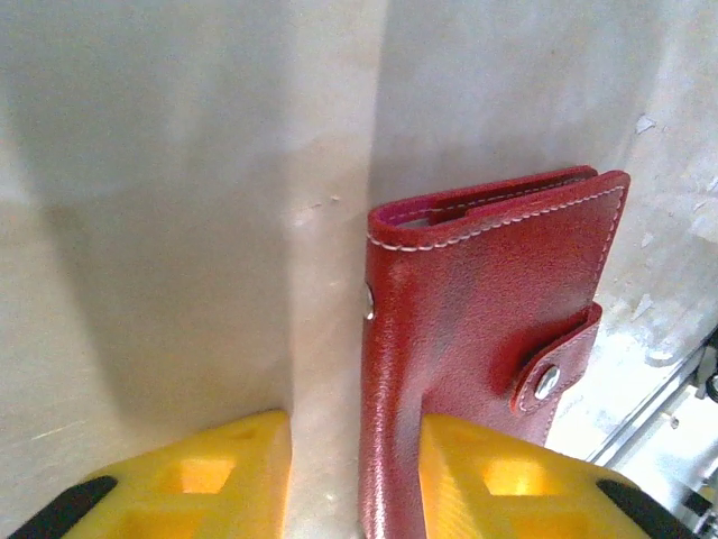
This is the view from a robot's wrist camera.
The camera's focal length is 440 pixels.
**Question:** what's the forward distance to the red wallet near x=485, y=272 from the fingertips along the tool axis
Give it in mm.
**Answer:** 8

**Question:** Which way should you move, and how far in each direction, so you point directly at the red wallet near x=485, y=272, in mm?
**Answer:** right: 25 and up: 35

